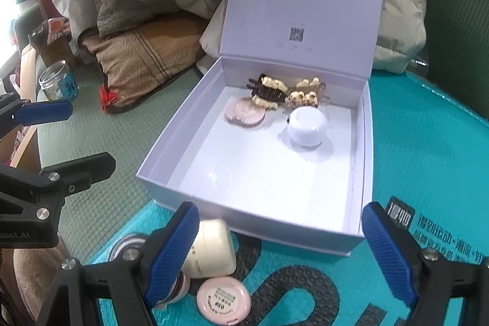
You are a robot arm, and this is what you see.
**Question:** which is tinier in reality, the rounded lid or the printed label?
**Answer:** the printed label

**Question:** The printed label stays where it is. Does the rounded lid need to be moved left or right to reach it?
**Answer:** left

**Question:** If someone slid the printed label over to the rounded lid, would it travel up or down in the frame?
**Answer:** up

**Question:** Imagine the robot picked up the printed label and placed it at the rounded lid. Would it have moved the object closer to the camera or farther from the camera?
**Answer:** farther

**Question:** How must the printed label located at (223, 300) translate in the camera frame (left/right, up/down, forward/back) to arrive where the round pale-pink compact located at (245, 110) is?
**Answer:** right: 0.1 cm, then up: 17.6 cm, then forward: 15.1 cm

